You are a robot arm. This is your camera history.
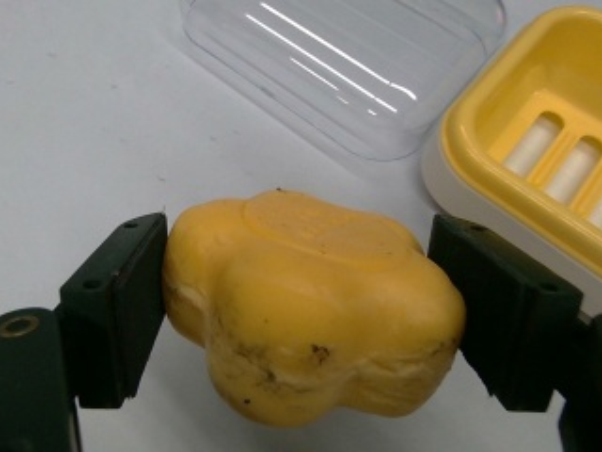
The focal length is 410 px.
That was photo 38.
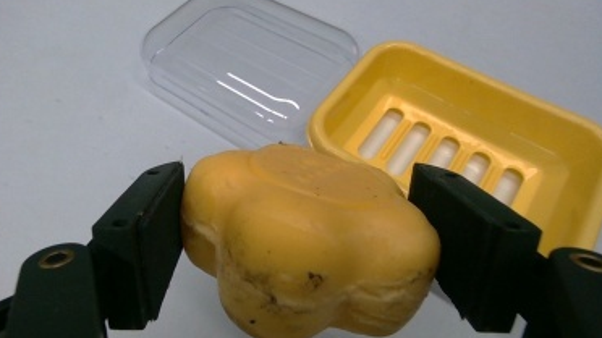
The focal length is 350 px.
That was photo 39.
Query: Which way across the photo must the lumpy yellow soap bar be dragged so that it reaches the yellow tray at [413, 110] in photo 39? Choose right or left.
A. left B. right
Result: B. right
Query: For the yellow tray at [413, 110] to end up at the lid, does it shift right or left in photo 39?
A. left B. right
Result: A. left
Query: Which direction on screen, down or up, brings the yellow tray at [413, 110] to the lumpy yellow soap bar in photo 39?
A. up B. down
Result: B. down
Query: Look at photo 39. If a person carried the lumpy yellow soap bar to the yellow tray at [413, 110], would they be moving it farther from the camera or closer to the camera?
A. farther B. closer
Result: A. farther
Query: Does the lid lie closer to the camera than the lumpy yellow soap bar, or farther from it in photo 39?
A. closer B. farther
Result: B. farther
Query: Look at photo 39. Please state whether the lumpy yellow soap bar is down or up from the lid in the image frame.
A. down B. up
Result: A. down
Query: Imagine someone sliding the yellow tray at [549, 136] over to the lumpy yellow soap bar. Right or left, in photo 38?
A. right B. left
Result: B. left
